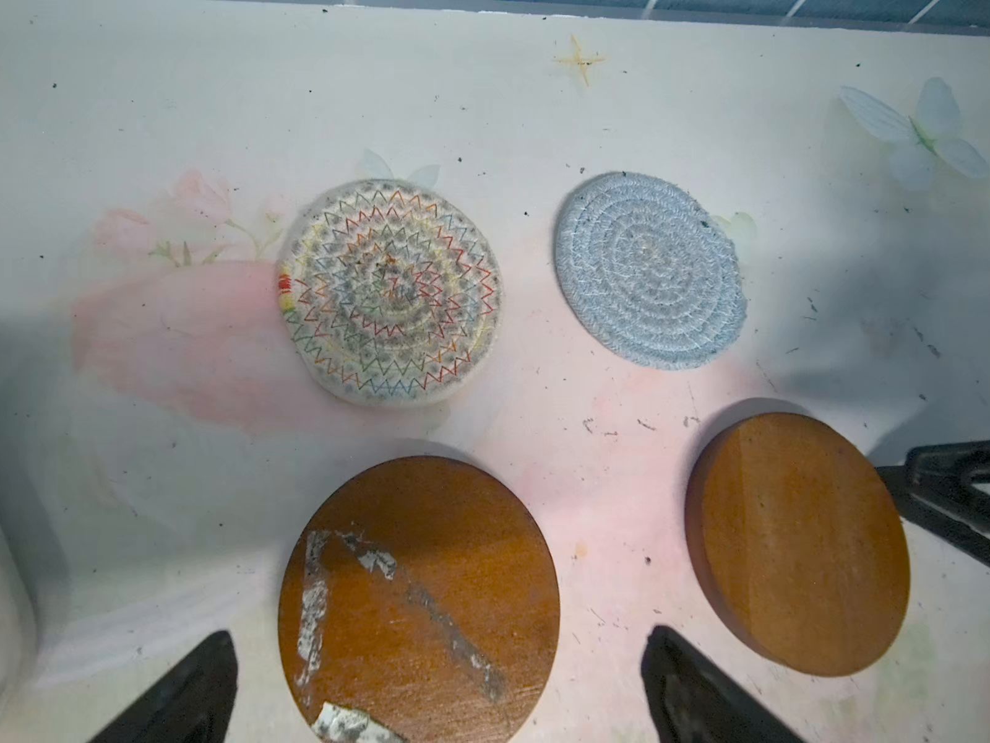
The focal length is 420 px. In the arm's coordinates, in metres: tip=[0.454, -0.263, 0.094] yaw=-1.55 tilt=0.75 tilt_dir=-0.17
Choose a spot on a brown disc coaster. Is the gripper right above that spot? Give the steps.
Brown disc coaster: pixel (418, 598)
Spot straight below the gripper: (403, 594)
Error right in the picture ≈ 0.006 m
Error up in the picture ≈ -0.001 m
Picture right, in the arm's axes = (cos(yaw), sin(yaw)) = (cos(-1.55), sin(-1.55)) = (0.021, -1.000)
Picture up, in the arm's axes = (-sin(yaw), cos(yaw)) = (1.000, 0.021)
Move = error right × picture right + error up × picture up = 0.006 × (0.021, -1.000) + (-0.001) × (1.000, 0.021) = (-0.001, -0.006) m
Goal = tip + move = (0.454, -0.263) + (-0.001, -0.006) = (0.453, -0.269) m
Length of the move = √((-0.001)² + (-0.006)²) = 0.006 m
Lined up (within 0.02 m)? 0.006 < 0.02, so yes
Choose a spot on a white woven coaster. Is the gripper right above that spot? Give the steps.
White woven coaster: pixel (390, 293)
Spot straight below the gripper: (403, 594)
Error right in the picture ≈ -0.007 m
Error up in the picture ≈ 0.122 m
Picture right, in the arm's axes = (cos(yaw), sin(yaw)) = (cos(-1.55), sin(-1.55)) = (0.021, -1.000)
Picture up, in the arm's axes = (-sin(yaw), cos(yaw)) = (1.000, 0.021)
Move = error right × picture right + error up × picture up = -0.007 × (0.021, -1.000) + 0.122 × (1.000, 0.021) = (0.122, 0.010) m
Goal = tip + move = (0.454, -0.263) + (0.122, 0.010) = (0.576, -0.253) m
Length of the move = √(0.122² + 0.010²) = 0.122 m
Lined up (within 0.02 m)? 0.122 ≥ 0.02, so no
